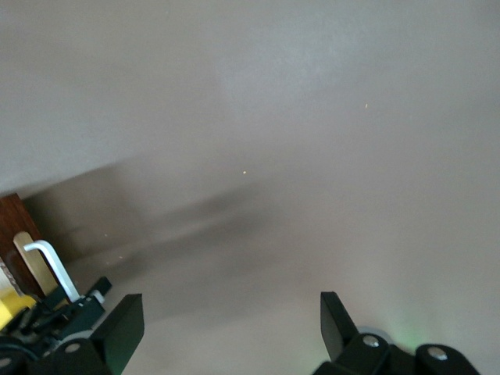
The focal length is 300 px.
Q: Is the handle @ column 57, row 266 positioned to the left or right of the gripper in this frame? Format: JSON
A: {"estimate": "left"}
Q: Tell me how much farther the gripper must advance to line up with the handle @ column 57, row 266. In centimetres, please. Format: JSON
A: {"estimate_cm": 28.7}
